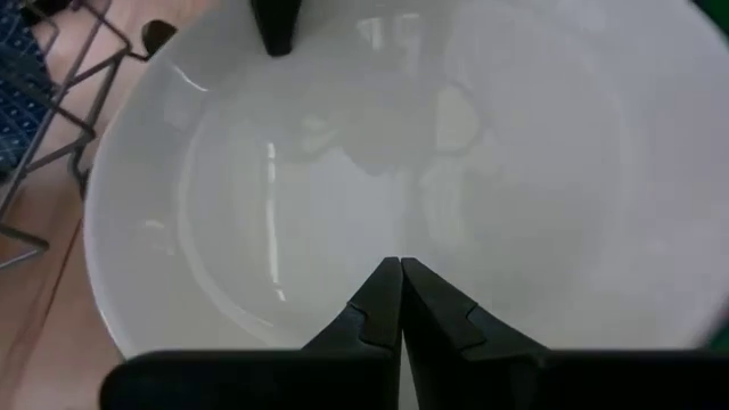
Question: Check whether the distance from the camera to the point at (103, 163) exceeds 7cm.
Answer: yes

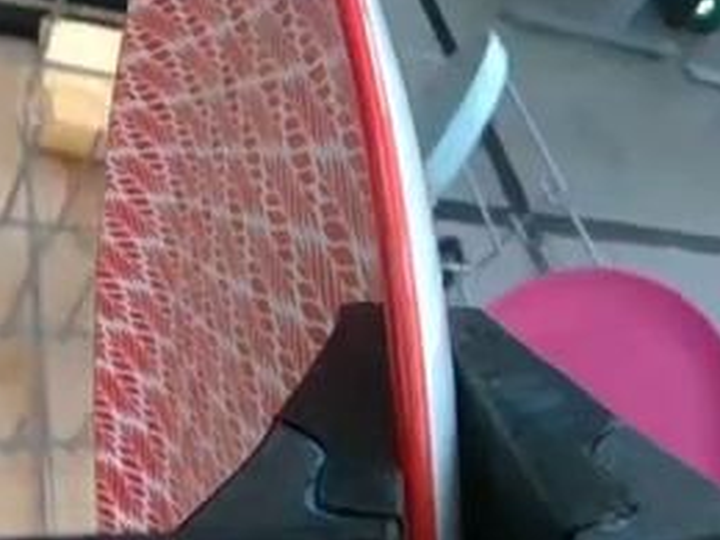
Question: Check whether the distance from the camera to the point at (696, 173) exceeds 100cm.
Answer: yes

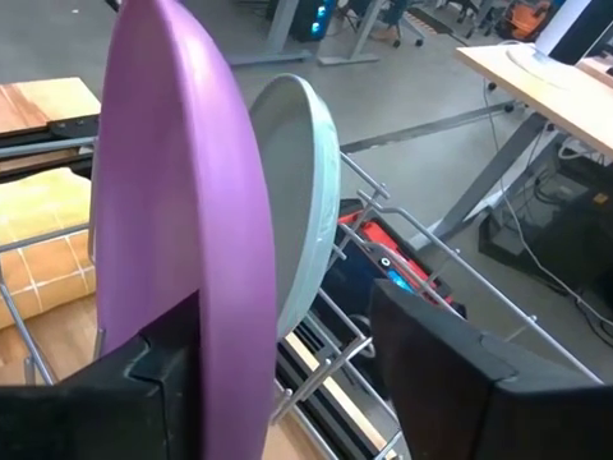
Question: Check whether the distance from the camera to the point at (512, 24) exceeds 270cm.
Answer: yes

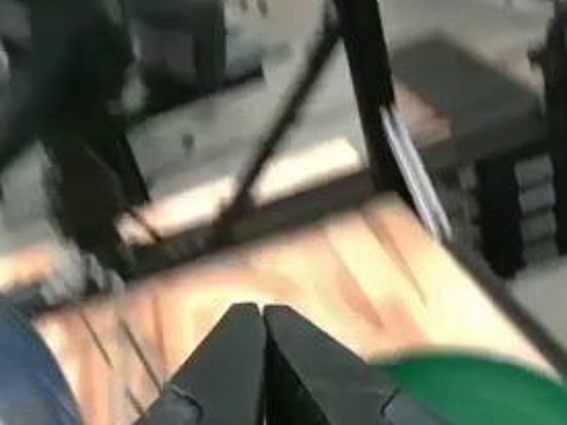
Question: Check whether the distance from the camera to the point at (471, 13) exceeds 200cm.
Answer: yes

